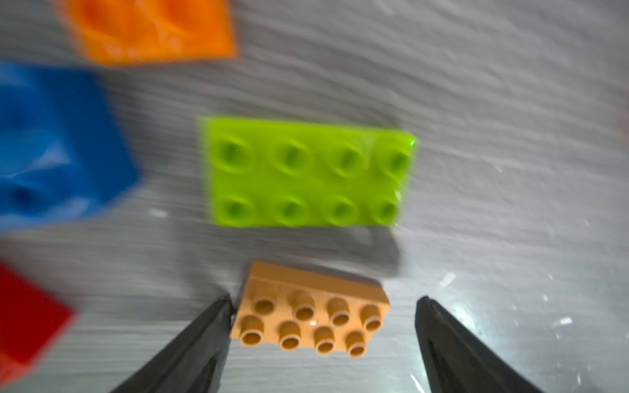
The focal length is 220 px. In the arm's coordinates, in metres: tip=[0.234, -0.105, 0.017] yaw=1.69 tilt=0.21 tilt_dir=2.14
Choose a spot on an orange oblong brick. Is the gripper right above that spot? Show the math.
Orange oblong brick: pixel (328, 313)
Spot straight below the gripper: (320, 313)
Error right in the image: about 0.003 m
Error up in the image: about 0.001 m
Image right, in the arm's axes = (cos(yaw), sin(yaw)) = (cos(1.69), sin(1.69)) = (-0.119, 0.993)
Image up, in the arm's axes = (-sin(yaw), cos(yaw)) = (-0.993, -0.119)
Move = error right * image right + error up * image up = 0.003 * (-0.119, 0.993) + 0.001 * (-0.993, -0.119) = (-0.001, 0.003) m
New position = tip + move = (0.234, -0.105) + (-0.001, 0.003) = (0.233, -0.102) m
Distance to move = sqrt((-0.001)^2 + 0.003^2) = 0.003 m
Lined up (within 0.02 m)? 0.003 < 0.02, so yes
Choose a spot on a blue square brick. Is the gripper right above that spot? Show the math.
Blue square brick: pixel (66, 164)
Spot straight below the gripper: (320, 313)
Error right in the image: about -0.058 m
Error up in the image: about 0.069 m
Image right, in the arm's axes = (cos(yaw), sin(yaw)) = (cos(1.69), sin(1.69)) = (-0.119, 0.993)
Image up, in the arm's axes = (-sin(yaw), cos(yaw)) = (-0.993, -0.119)
Move = error right * image right + error up * image up = -0.058 * (-0.119, 0.993) + 0.069 * (-0.993, -0.119) = (-0.062, -0.066) m
New position = tip + move = (0.234, -0.105) + (-0.062, -0.066) = (0.172, -0.171) m
Distance to move = sqrt((-0.062)^2 + (-0.066)^2) = 0.091 m
Lined up (within 0.02 m)? 0.091 >= 0.02, so no
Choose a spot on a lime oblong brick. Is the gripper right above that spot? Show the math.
Lime oblong brick: pixel (287, 174)
Spot straight below the gripper: (320, 313)
Error right in the image: about -0.011 m
Error up in the image: about 0.063 m
Image right, in the arm's axes = (cos(yaw), sin(yaw)) = (cos(1.69), sin(1.69)) = (-0.119, 0.993)
Image up, in the arm's axes = (-sin(yaw), cos(yaw)) = (-0.993, -0.119)
Move = error right * image right + error up * image up = -0.011 * (-0.119, 0.993) + 0.063 * (-0.993, -0.119) = (-0.061, -0.018) m
New position = tip + move = (0.234, -0.105) + (-0.061, -0.018) = (0.173, -0.123) m
Distance to move = sqrt((-0.061)^2 + (-0.018)^2) = 0.064 m
Lined up (within 0.02 m)? 0.064 >= 0.02, so no
